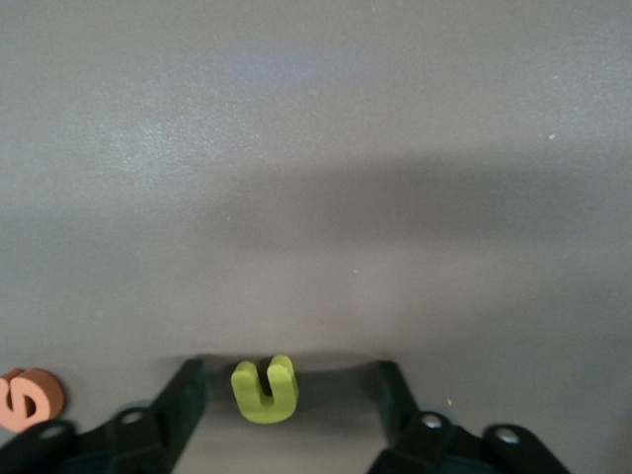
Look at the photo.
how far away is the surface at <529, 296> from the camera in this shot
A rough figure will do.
6 inches from the camera.
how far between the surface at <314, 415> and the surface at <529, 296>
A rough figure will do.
It comes to 4 inches.
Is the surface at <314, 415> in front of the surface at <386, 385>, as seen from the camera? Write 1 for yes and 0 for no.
0
